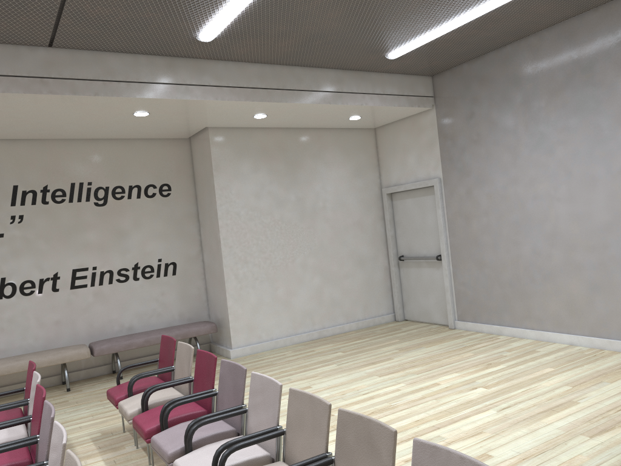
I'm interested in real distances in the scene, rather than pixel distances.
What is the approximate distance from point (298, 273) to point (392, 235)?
196 cm

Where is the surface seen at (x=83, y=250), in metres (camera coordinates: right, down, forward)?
(-3.34, 0.26, 7.94)

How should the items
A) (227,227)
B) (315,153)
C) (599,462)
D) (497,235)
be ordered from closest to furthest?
(599,462) < (497,235) < (227,227) < (315,153)

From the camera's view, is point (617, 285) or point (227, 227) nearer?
point (617, 285)

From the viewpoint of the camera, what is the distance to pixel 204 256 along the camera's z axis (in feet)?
28.9

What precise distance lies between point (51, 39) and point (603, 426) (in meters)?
6.28

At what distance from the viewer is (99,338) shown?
7985 mm

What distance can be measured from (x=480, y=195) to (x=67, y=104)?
18.4ft

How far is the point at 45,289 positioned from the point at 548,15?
7.48 m

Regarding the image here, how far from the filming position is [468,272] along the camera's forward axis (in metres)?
8.21

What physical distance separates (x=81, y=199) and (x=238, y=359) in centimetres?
331

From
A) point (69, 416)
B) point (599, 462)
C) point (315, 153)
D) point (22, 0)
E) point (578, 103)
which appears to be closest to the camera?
point (599, 462)

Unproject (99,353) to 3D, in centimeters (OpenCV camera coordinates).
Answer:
(-291, 166, 744)

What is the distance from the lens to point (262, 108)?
286 inches

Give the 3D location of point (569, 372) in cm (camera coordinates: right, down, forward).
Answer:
(276, 148, 573)

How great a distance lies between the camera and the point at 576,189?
6.60 m

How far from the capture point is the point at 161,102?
638 centimetres

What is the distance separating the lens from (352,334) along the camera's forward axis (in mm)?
8982

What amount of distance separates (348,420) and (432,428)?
7.39 ft

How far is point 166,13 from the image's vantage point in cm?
512

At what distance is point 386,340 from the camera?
27.1 ft
